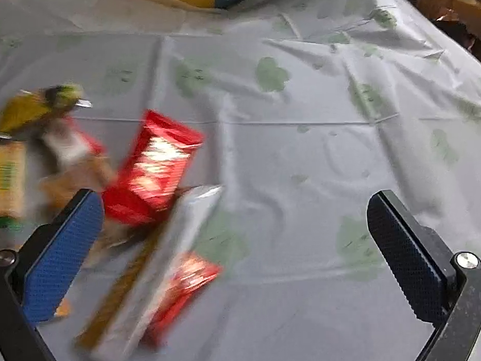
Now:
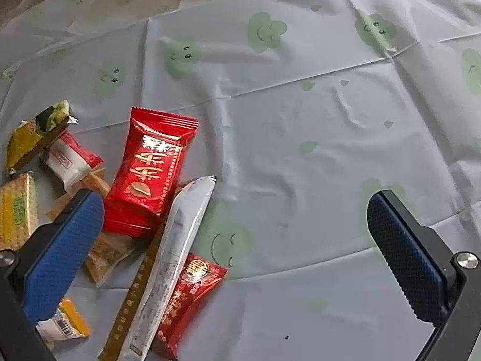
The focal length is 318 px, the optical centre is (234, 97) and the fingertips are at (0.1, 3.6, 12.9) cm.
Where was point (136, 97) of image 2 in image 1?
[144, 101]
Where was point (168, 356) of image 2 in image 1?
[152, 342]
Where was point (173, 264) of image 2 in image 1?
[173, 256]
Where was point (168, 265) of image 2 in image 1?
[167, 257]
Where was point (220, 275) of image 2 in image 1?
[213, 273]
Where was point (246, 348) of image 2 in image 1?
[231, 343]
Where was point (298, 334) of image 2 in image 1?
[280, 335]
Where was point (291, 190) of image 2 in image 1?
[282, 212]
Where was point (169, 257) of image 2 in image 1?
[170, 250]
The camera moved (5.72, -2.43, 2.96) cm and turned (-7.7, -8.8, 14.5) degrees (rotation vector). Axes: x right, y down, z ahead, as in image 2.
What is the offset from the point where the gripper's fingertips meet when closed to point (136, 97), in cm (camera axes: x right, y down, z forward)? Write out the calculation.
Match in image 1: (144, 101)
Lens distortion: small
With the camera's turn undone = (144, 101) rotated by (7.7, 8.8, -14.5) degrees = (193, 75)
Shift in x = 193 - 136 = 57 px
Pixels from centre = 193 - 234 = -41 px
Depth = (focal length * move right - pixels from centre * move ahead) / shift = (318 * 5.72 - (-41) * 2.96) / 57 = (1818.96 - (-121.36)) / 57 = 1940.32 / 57 = 34.0 cm
Right of the camera ≈ -10.8 cm
Down from the camera ≈ 0.0 cm
Offset = (right, down, depth) - fingertips = (-10.8, 0.0, 34.0) - (0.1, 3.6, 12.9) = (-10.9, -3.6, 21.1) cm
Between the fingers? no
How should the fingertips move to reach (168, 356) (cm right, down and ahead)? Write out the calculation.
Match in image 1: (152, 342)
Lens distortion: too large to triangulate
Depth by eye ≈ 15.7 cm
Right of the camera ≈ -4.5 cm
Down from the camera ≈ 17.4 cm
Offset = (right, down, depth) - fingertips = (-4.5, 17.4, 15.7) - (0.1, 3.6, 12.9) = (-4.6, 13.8, 2.8) cm
Between the fingers? no
